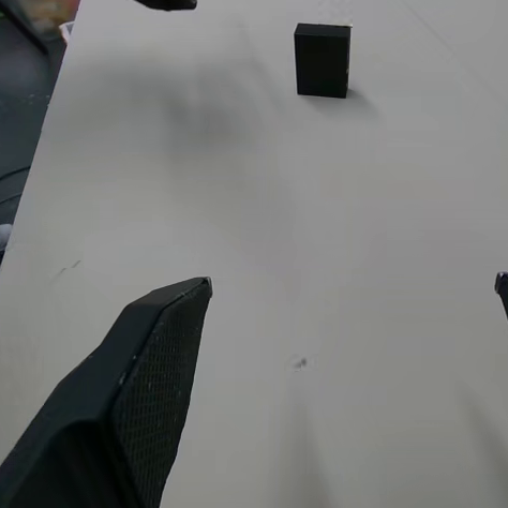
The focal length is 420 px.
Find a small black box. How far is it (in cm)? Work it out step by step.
Position in the image: (322, 46)
Edge pixels: (319, 95), (323, 25)
Apparent size = sqrt((323 - 319)**2 + (95 - 25)**2) = 70 px
Physical size ~ 5.3 cm
Depth = focal length * physical size / apparent size = 420 * 5.3 / 70 = 31.8 cm
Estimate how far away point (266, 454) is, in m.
0.179
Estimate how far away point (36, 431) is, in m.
0.056
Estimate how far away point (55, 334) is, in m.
0.219
